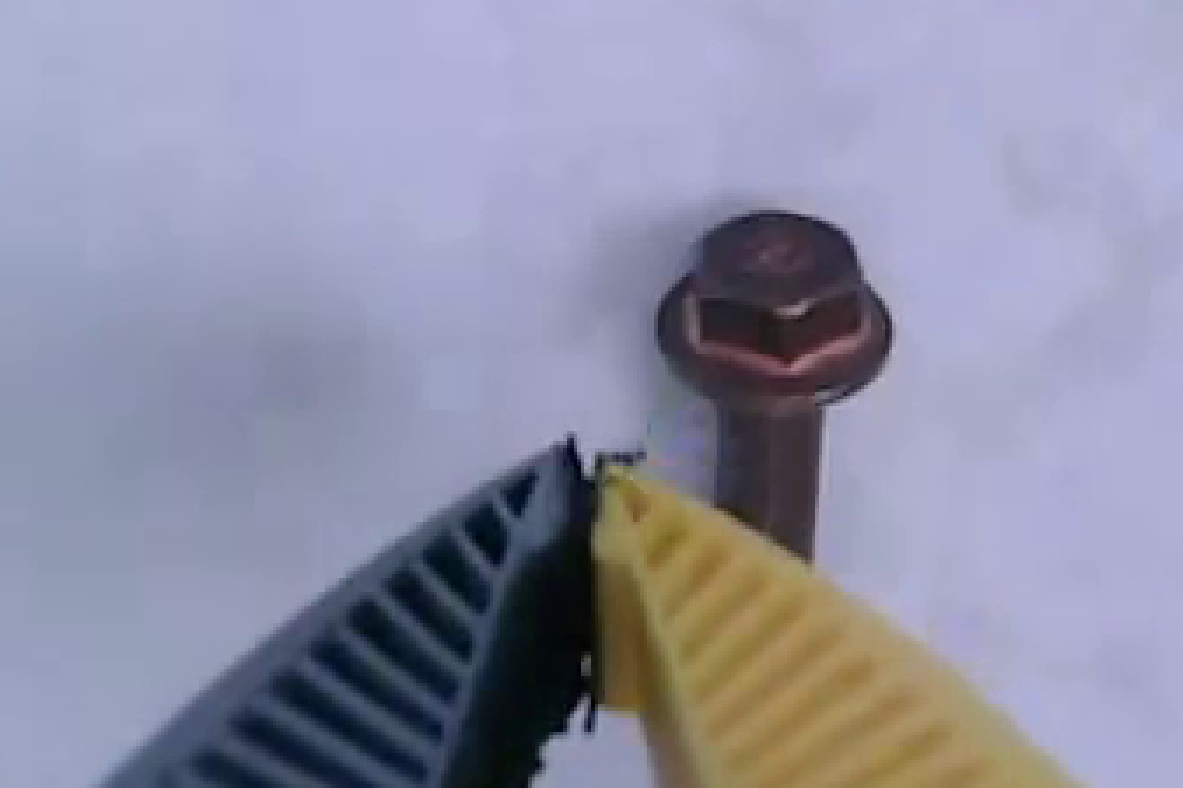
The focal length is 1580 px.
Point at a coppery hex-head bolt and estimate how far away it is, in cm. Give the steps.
Position in the image: (778, 327)
Edges: (659, 329), (839, 399)
Apparent size = √((839 - 659)² + (399 - 329)²) = 193 px
Actual size ≈ 1.7 cm
Distance = focal length · actual size / apparent size = 1580 · 1.7 / 193 = 13.9 cm
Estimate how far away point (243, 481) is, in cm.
16.0
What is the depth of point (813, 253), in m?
0.14
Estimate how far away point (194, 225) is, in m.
0.15
